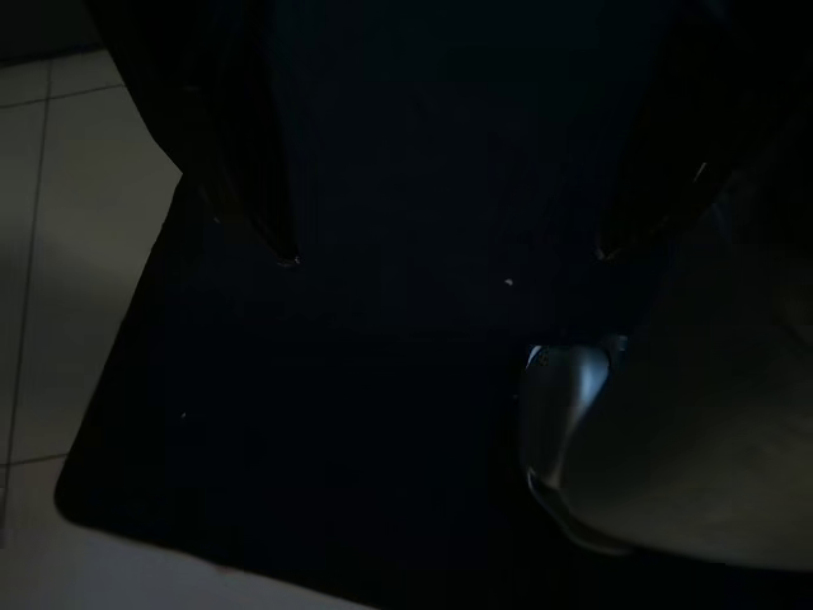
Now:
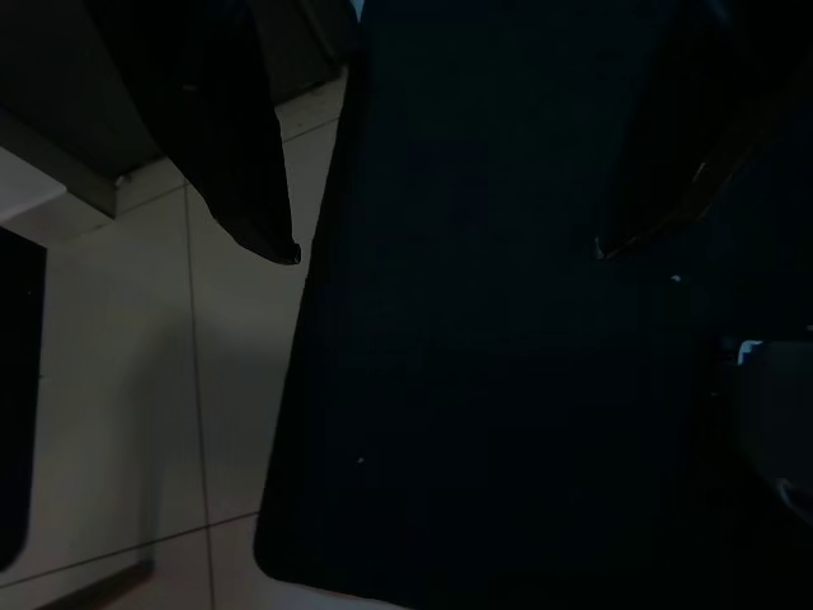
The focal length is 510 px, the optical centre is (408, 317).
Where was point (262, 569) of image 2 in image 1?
[60, 513]
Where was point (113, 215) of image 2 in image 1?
out of view
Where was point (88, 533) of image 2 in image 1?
out of view
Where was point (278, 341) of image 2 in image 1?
[122, 282]
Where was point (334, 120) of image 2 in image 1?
hidden
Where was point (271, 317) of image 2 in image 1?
[118, 256]
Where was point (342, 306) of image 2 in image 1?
[194, 257]
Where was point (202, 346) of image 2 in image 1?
[37, 274]
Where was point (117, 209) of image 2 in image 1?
out of view
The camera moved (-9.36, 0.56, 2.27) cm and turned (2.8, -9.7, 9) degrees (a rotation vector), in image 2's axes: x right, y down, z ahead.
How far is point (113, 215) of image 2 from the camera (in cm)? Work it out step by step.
In image 1: out of view, so can't triangulate
Estimated depth ~ 102.4 cm
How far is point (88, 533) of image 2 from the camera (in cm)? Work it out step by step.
In image 1: out of view, so can't triangulate
Estimated depth ~ 79.7 cm
